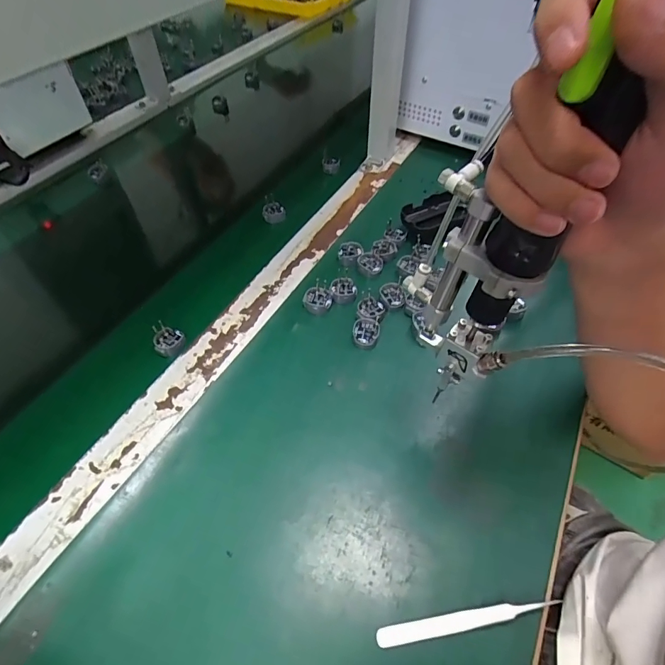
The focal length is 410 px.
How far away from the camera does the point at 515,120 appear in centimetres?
16.7

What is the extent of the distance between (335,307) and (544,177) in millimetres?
279

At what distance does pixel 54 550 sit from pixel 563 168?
14.86 inches

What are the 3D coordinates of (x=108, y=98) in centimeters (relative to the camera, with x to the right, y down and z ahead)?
(-40.5, -42.2, 74.7)

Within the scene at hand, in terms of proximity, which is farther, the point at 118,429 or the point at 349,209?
the point at 349,209

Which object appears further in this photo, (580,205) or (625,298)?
(625,298)

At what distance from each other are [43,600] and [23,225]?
57.3 centimetres

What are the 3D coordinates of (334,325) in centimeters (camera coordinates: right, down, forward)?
(0.2, -0.8, 41.8)

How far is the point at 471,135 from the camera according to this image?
587 mm

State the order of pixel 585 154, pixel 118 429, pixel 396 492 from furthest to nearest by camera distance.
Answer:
1. pixel 118 429
2. pixel 396 492
3. pixel 585 154

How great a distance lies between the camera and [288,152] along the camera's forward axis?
952 millimetres

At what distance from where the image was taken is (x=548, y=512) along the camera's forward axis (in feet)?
1.026

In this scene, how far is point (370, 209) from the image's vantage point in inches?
22.42

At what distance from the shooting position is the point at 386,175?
59.5cm

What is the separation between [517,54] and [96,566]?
70.4cm

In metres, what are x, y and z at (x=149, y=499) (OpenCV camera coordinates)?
(-0.137, 0.125, 0.309)

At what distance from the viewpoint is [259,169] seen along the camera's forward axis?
1.059 metres

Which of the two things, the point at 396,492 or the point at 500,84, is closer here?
the point at 396,492

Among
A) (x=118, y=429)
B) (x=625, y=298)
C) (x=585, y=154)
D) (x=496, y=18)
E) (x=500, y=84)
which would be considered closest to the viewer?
(x=585, y=154)

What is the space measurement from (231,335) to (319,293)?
9.9 centimetres

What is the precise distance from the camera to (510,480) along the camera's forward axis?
32.9 cm

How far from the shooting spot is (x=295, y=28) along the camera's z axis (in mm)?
1047
